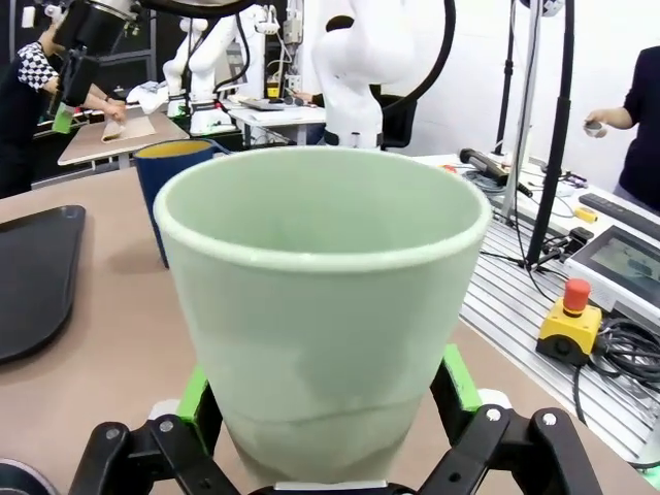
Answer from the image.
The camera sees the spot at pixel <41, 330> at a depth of 25.0 cm.
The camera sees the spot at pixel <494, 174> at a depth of 90.1 cm.
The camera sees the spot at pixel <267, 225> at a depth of 12.4 cm.
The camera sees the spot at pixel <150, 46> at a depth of 364.1 cm.
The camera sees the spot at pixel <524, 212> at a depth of 78.5 cm.
